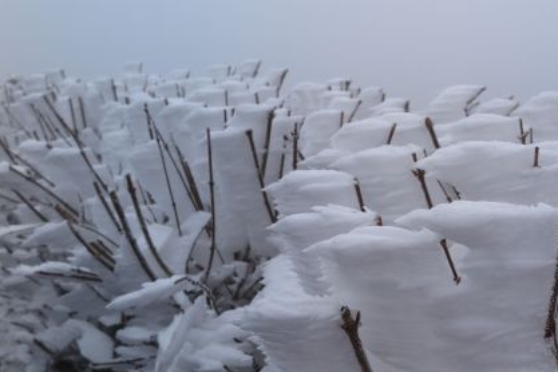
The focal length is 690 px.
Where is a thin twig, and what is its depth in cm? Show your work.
Location: (212, 206)
Edges: (206, 280), (208, 127)
Apparent span = sqrt((208 - 206)**2 + (280 - 127)**2) = 153 px
Real span ~ 20.0 cm
Distance from the camera = focal length * real span / apparent span = 690 * 20.0 / 153 = 90.2 cm
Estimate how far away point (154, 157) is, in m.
0.99
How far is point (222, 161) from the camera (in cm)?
90.7
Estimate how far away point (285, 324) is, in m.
0.48
